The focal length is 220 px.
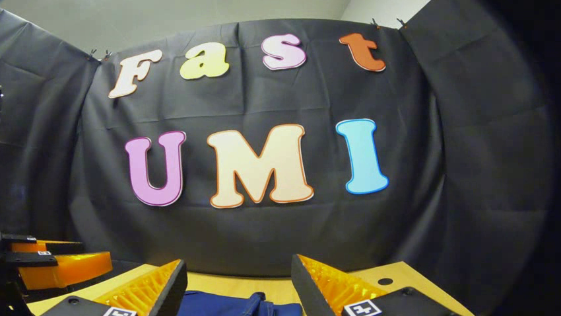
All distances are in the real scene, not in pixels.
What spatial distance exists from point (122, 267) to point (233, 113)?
1.003 meters

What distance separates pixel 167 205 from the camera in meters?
0.717

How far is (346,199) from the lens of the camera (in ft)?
2.424

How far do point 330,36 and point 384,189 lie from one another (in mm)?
888

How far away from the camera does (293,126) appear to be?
81.2cm

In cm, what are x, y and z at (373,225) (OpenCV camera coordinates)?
(36.8, 27.9, 72.1)

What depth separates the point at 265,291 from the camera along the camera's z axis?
0.598 m

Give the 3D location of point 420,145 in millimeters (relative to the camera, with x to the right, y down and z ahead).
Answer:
(636, -72, 794)

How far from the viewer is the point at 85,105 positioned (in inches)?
28.33

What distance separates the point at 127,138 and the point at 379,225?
1.142 metres

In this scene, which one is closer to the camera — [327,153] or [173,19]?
[327,153]

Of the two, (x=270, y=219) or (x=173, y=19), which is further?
(x=173, y=19)

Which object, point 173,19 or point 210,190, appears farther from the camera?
point 173,19

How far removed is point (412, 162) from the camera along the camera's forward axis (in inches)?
30.47

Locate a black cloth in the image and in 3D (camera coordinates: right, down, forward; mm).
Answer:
(245, 235), at (-120, 316, 711)

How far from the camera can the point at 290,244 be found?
70.8cm

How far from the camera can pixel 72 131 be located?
67.5 cm

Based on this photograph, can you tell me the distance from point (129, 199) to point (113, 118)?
0.456 metres
